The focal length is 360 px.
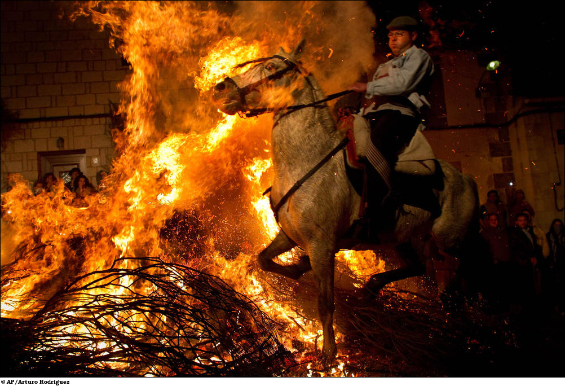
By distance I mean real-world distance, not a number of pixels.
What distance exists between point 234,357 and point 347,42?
5.01m

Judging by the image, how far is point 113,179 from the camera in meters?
6.29

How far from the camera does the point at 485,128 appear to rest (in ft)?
32.1

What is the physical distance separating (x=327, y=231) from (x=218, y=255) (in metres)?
2.54

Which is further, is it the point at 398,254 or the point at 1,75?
the point at 1,75

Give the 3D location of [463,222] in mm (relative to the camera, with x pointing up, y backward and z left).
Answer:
(-327, -4004, -2041)

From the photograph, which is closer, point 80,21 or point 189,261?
point 189,261

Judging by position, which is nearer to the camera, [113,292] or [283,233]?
[283,233]

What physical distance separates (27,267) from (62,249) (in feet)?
1.75

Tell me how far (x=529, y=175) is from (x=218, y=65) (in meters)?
8.61

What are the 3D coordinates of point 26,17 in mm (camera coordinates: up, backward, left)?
(4138, -8406, 6057)

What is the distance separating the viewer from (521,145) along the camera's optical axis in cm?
985

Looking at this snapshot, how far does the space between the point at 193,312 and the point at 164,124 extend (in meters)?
4.55

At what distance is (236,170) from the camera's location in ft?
19.8

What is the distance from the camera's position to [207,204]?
5.95 metres

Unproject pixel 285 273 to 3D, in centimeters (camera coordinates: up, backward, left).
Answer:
(-86, -383, -3)

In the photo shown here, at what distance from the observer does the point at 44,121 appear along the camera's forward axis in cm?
829

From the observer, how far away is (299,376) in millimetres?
3232

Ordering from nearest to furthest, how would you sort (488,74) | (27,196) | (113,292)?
1. (113,292)
2. (27,196)
3. (488,74)

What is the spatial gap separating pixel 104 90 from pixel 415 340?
8.57 m

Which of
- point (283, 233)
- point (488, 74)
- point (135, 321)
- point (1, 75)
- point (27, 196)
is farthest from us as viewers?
point (488, 74)

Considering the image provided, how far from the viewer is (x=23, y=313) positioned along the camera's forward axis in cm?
407

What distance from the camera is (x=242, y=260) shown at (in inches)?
199
